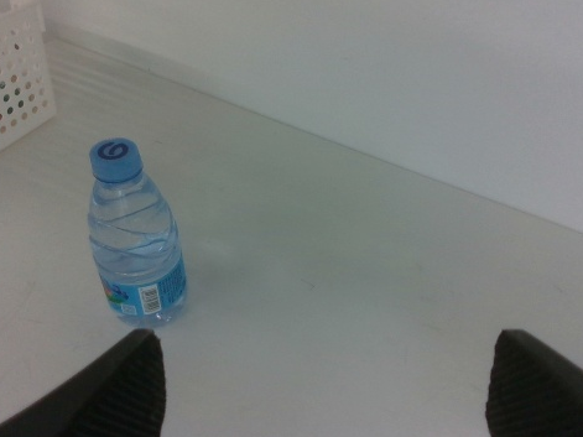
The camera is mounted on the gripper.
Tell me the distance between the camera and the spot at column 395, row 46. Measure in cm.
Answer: 55.9
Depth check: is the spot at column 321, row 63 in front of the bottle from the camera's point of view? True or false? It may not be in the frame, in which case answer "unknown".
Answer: False.
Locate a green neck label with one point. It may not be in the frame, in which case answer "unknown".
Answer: unknown
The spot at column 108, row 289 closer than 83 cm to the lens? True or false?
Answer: True.
